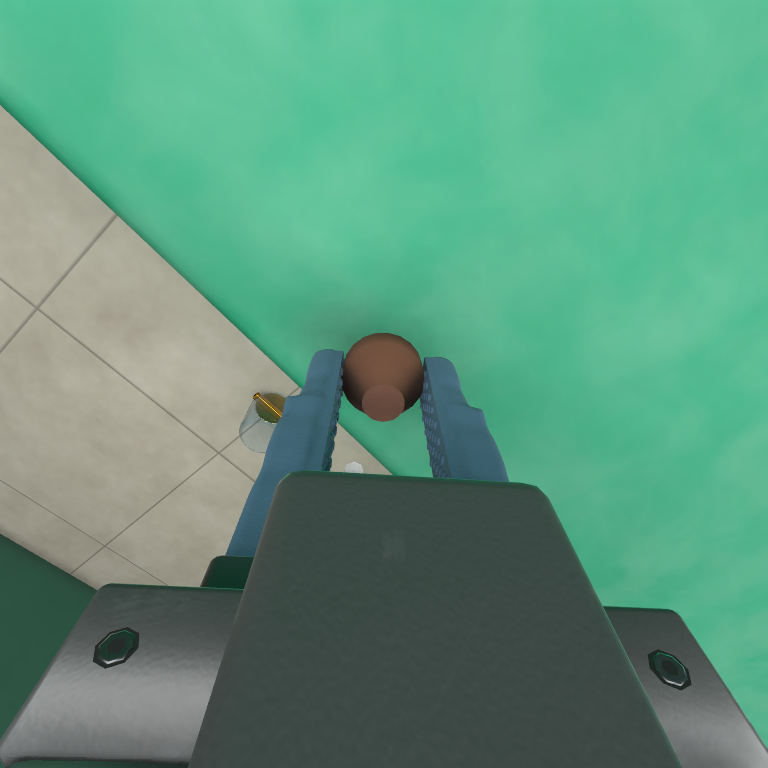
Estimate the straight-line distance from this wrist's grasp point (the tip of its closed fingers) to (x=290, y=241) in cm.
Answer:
6.5

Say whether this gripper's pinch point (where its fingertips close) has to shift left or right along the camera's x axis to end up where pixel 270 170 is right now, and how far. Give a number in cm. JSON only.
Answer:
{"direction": "left", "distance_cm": 4.2}

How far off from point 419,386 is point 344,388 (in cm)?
2.7

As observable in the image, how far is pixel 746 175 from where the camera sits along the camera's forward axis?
16.6cm

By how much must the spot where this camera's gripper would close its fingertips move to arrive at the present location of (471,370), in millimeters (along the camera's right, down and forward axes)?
(41, -2, 34)

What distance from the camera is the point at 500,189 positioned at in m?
0.168

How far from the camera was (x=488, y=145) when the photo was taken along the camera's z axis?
161mm

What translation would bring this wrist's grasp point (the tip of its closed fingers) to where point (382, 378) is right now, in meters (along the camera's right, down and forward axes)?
(0.000, 0.002, -0.025)

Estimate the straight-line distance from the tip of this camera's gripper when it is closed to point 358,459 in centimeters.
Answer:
98.9

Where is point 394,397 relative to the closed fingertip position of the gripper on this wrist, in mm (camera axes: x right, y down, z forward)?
(4, 8, -25)

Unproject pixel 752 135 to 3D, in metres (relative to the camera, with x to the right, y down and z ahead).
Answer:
(0.134, -0.090, 0.160)

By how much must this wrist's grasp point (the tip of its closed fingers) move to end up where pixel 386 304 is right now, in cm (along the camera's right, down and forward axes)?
(0.2, -3.0, 1.9)

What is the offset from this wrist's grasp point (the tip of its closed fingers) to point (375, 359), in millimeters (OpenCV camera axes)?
(-2, -4, -20)

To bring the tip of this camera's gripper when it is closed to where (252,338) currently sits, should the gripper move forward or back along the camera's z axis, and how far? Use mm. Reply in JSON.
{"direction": "forward", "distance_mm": 30}

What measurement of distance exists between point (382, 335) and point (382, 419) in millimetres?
31

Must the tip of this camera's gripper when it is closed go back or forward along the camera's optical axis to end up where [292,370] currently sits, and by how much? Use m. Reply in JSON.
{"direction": "forward", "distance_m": 0.035}

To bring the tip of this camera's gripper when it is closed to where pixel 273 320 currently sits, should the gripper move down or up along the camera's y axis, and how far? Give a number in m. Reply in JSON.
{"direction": "up", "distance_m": 0.023}

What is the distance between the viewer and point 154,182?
166mm

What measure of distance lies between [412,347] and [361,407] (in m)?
0.030

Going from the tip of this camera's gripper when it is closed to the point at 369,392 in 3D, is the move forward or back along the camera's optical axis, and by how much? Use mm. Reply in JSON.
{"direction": "back", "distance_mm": 26}
